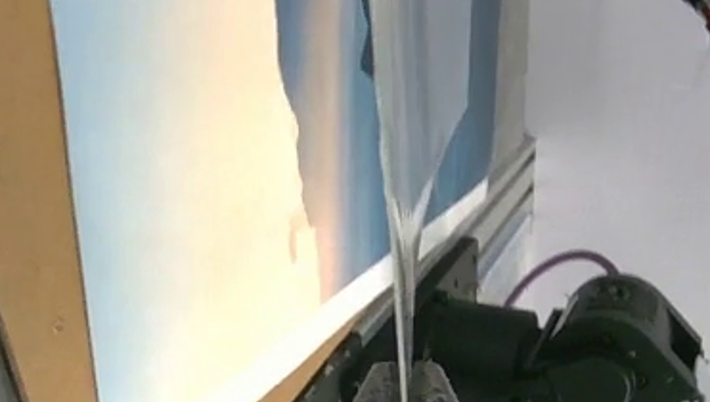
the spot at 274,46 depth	292 mm
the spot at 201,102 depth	256 mm
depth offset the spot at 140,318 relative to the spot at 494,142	-360 mm
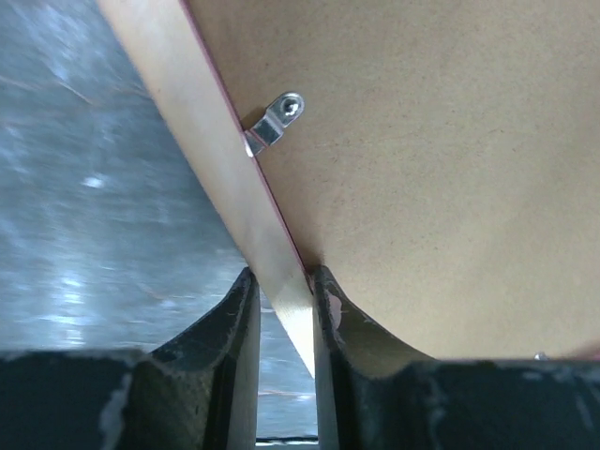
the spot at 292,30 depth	107 mm
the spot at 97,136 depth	115 mm
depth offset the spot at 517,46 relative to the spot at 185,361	51 mm
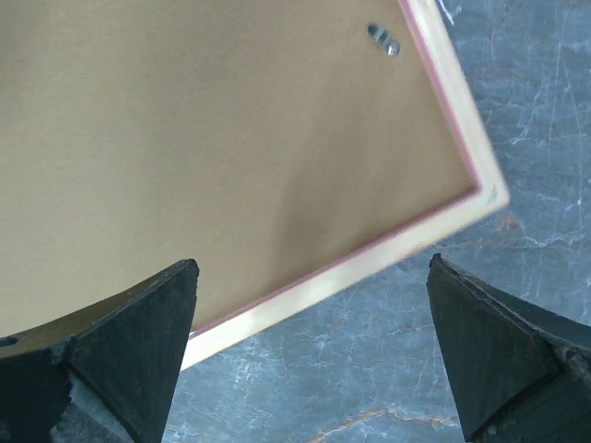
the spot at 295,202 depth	251 mm
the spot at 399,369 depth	274 mm
